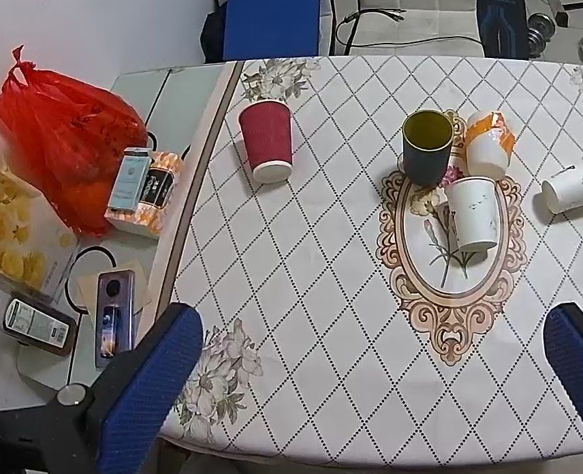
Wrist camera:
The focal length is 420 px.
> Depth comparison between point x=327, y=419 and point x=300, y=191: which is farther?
point x=300, y=191
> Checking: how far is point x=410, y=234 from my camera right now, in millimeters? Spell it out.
five hundred ninety-one millimetres
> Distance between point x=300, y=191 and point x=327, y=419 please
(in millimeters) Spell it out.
three hundred forty-seven millimetres
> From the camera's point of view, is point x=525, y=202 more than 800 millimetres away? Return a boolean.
false
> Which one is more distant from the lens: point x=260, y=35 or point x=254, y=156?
point x=260, y=35
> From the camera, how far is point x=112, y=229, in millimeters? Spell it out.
seven hundred twenty-two millimetres
